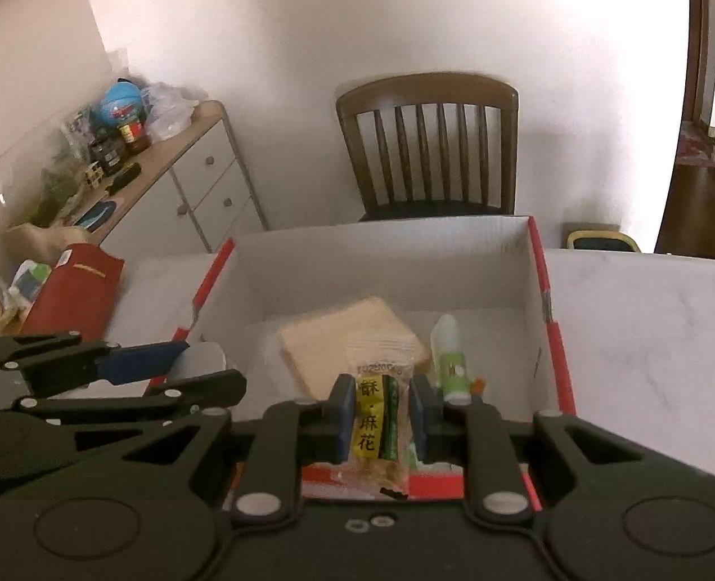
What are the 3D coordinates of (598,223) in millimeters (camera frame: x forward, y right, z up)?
(1132, 746, 207)

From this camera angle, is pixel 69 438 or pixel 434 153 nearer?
pixel 69 438

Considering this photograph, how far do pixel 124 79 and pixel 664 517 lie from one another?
1373 millimetres

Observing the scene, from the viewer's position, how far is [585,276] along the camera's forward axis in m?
0.393

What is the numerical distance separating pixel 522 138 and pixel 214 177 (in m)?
0.833

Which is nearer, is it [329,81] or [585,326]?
[585,326]

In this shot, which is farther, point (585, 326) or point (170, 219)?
point (170, 219)

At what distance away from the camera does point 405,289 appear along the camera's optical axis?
1.288 feet

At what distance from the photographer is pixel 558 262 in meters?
0.415

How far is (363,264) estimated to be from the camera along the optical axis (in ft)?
1.251

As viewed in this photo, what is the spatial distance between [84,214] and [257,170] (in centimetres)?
58.0

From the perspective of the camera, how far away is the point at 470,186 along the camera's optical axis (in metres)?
1.083

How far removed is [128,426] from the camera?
0.121m

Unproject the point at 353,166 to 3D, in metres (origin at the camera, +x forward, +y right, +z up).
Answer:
(1.105, -0.013, 0.335)

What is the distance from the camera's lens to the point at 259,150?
1.168 meters

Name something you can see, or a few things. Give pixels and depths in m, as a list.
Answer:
- white-and-green tube [449,357]: 0.283 m
- white marble bench [663,329]: 0.321 m
- brown wooden slat-back chair [430,143]: 1.051 m

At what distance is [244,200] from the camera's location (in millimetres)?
1217

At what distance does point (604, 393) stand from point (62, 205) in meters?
1.050
